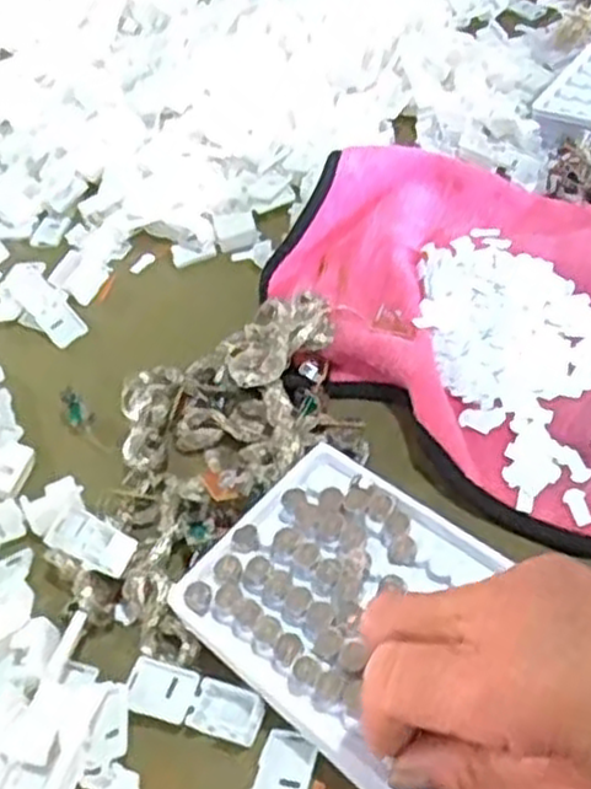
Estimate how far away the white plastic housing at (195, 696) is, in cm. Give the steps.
Endpoints: (126, 682), (261, 724)
Real size ~ 5.6 cm
Apparent size = sqrt((261 - 126)**2 + (724 - 682)**2) = 141 px
Focal length ~ 870 px
Depth = focal length * real size / apparent size = 870 * 5.6 / 141 = 34.6 cm
